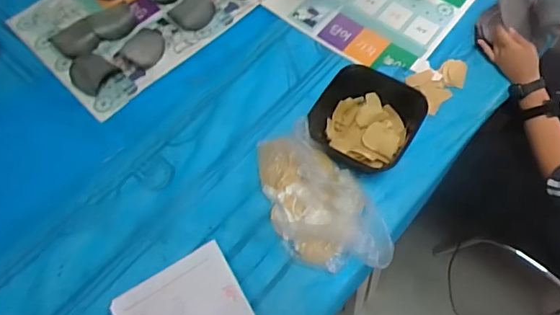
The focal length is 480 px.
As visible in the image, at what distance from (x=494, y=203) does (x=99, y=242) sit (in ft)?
3.016

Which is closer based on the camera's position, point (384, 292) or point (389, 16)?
point (389, 16)

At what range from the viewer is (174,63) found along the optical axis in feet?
3.514

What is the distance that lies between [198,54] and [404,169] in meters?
0.515

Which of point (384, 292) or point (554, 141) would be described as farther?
point (384, 292)

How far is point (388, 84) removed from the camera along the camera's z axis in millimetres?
914

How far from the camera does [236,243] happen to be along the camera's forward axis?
0.897 m

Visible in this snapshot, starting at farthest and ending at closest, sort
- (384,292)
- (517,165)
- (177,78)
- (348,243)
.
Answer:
(384,292) > (517,165) > (177,78) > (348,243)

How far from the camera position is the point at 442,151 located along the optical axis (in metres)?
0.913

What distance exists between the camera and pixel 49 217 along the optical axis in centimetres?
94.7

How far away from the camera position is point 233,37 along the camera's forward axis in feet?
3.577

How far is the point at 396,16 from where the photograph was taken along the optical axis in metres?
1.057

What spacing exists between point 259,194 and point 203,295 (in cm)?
19.9

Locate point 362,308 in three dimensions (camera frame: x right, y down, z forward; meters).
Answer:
(0.263, 0.475, 1.516)

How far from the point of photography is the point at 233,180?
94.2cm

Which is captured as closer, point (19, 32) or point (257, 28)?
point (257, 28)

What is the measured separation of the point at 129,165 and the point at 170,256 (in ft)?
0.650

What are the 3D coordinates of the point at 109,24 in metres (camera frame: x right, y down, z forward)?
(-0.375, -0.298, 1.124)

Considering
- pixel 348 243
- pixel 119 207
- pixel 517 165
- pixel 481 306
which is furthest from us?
pixel 481 306

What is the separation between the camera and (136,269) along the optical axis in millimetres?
909

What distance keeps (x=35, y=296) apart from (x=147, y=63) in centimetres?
48.7

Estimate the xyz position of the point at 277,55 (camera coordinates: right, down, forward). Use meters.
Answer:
(-0.004, -0.223, 1.047)

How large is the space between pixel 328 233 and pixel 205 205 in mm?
256
